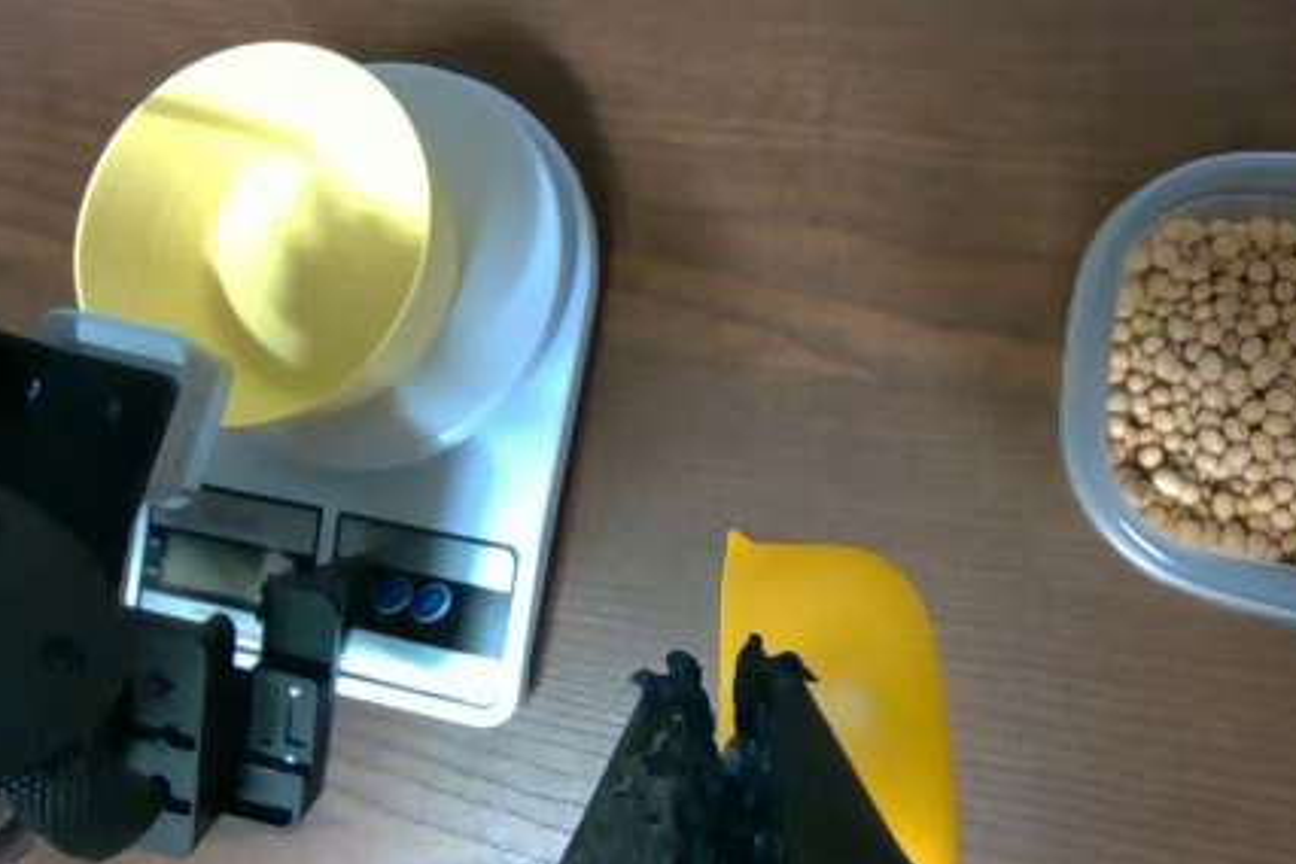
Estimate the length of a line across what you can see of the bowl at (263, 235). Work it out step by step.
Real size ≈ 12.1 cm
Opposite edges: (131, 113), (424, 351)
Size in pixels = √((424 - 131)² + (351 - 113)²) = 377 px
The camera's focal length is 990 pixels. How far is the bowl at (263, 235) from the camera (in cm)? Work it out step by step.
Distance from the camera = focal length · real size / size in pixels = 990 · 12.1 / 377 = 31.8 cm
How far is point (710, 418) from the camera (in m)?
0.345
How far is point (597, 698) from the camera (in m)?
0.337
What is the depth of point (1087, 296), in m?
0.262
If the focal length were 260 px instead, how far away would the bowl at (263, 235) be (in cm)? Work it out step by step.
Distance from the camera = focal length · real size / size in pixels = 260 · 12.1 / 377 = 8.3 cm
